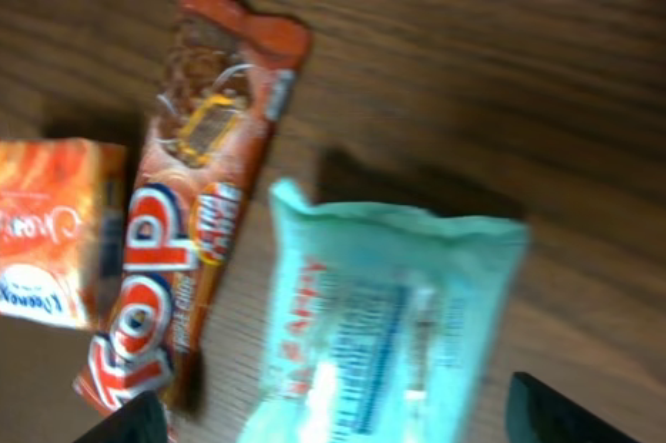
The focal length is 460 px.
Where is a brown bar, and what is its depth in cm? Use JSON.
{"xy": [193, 214], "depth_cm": 16.8}
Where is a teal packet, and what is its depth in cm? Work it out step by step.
Position in the image: (368, 378)
Endpoints: (265, 338), (476, 392)
Size in pixels = √((476 - 265)² + (392 - 338)²) = 218 px
Real size ≈ 6.9 cm
Distance from the camera = focal length × real size / size in pixels = 460 × 6.9 / 218 = 14.6 cm
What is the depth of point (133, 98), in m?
0.194
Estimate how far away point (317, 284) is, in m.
0.140
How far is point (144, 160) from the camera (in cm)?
17.4
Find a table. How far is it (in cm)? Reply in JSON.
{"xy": [641, 128], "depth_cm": 14.4}
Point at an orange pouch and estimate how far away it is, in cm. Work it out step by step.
Position in the image: (39, 227)
Endpoints: (53, 140), (53, 325)
Size in pixels = 325 - 140 = 185 px
Real size ≈ 7.1 cm
Distance from the camera = focal length × real size / size in pixels = 460 × 7.1 / 185 = 17.7 cm
